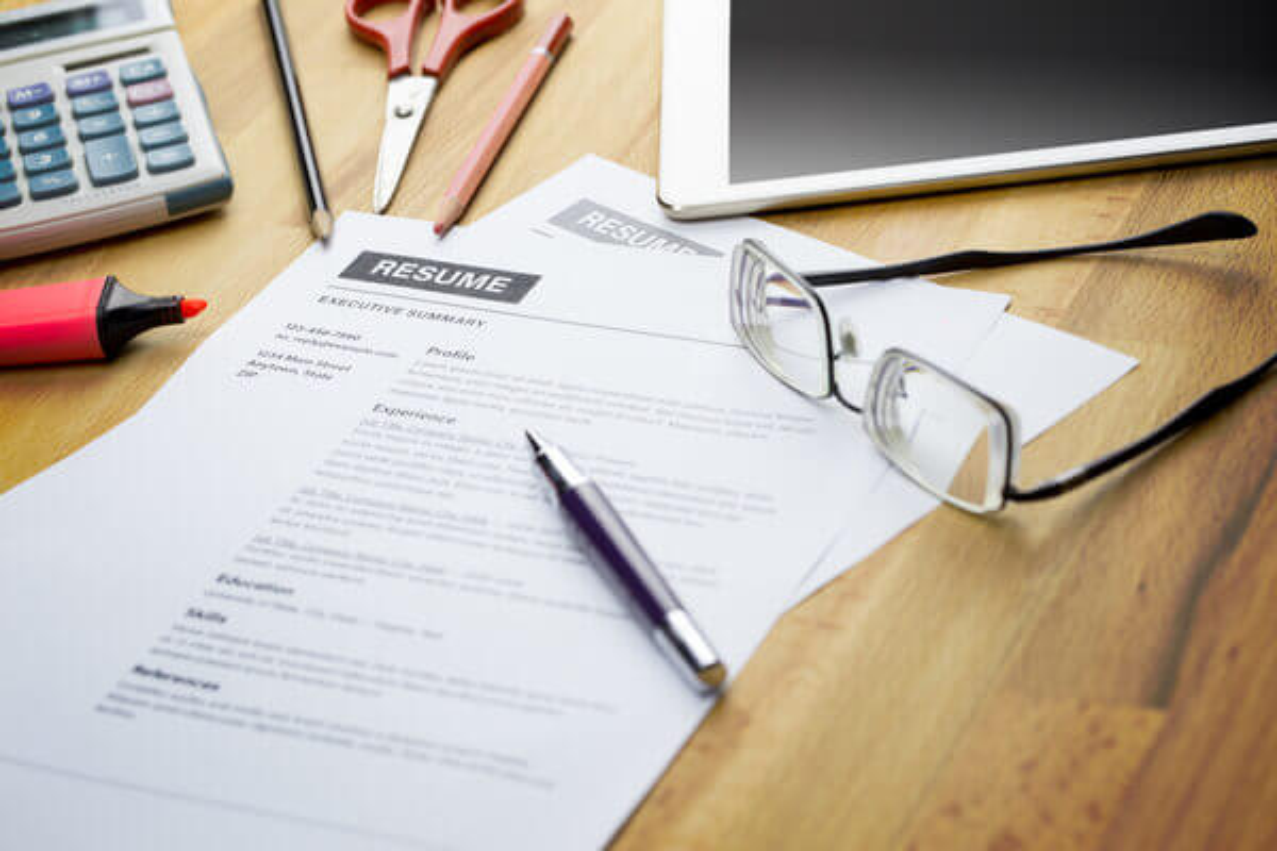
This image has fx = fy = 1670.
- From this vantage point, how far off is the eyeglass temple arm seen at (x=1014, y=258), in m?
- 0.587 m from the camera.
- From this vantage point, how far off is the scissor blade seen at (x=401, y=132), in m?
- 0.669 m from the camera.
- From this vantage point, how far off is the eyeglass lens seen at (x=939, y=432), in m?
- 0.516 m from the camera.
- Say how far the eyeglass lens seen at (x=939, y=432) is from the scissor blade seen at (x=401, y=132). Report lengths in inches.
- Straight line: 10.6 in.
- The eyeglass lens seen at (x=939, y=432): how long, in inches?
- Roughly 2.2 in.
